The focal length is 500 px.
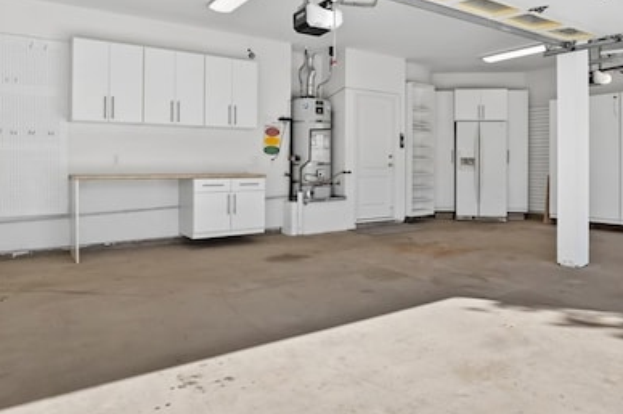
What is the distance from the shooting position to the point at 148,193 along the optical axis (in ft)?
23.1

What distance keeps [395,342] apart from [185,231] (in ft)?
14.5

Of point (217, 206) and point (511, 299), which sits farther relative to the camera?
point (217, 206)

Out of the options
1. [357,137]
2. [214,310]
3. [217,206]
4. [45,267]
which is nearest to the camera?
[214,310]

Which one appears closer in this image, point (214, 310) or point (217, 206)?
point (214, 310)

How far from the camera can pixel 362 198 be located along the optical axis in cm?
849

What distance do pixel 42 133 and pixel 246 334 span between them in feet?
14.1

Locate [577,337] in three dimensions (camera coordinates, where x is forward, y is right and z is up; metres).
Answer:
(3.10, 1.73, -0.85)

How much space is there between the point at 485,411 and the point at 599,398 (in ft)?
1.95

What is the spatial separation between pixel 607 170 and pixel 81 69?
792 cm

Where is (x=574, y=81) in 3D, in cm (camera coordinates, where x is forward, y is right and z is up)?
(513, 292, 140)

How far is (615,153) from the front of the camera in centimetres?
771

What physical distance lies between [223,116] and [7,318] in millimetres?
3806

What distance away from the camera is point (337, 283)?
4752 millimetres

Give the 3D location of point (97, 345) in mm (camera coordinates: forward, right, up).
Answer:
(3373, -1289, -839)

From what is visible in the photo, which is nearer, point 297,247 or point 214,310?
point 214,310

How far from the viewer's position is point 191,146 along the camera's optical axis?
23.7 feet

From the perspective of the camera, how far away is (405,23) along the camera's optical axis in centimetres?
641

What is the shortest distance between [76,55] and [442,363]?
17.9ft

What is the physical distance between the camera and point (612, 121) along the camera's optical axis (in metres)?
7.73

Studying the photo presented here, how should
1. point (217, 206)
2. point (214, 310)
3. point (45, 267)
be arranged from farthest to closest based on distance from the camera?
point (217, 206) → point (45, 267) → point (214, 310)

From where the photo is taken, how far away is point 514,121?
9.20 metres

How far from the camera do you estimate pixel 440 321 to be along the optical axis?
3.55 meters
